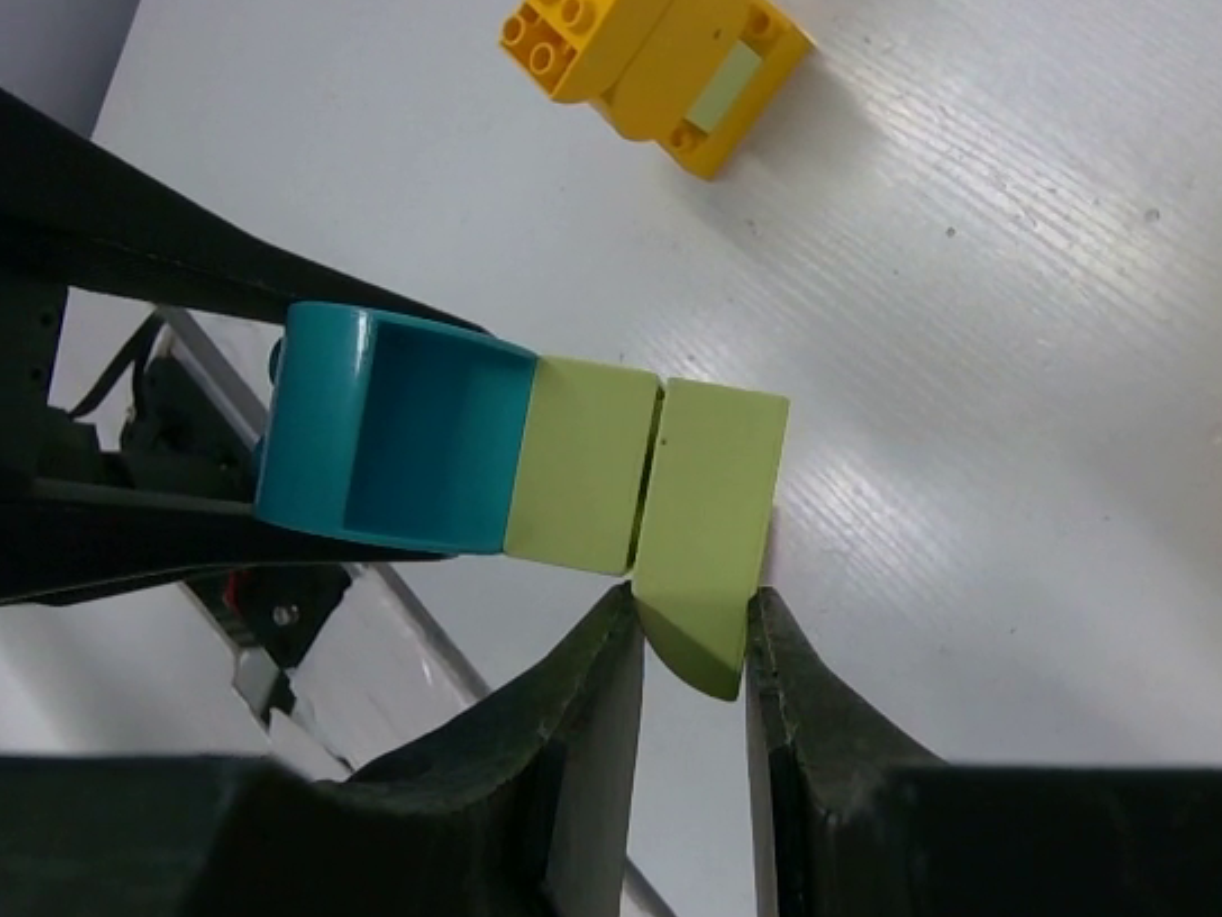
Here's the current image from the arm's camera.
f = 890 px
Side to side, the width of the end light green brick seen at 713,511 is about 2 centimeters.
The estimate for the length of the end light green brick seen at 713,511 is 4 centimeters.
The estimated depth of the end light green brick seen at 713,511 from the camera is 13 centimeters.
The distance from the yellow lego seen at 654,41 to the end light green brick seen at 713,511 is 20 centimeters.
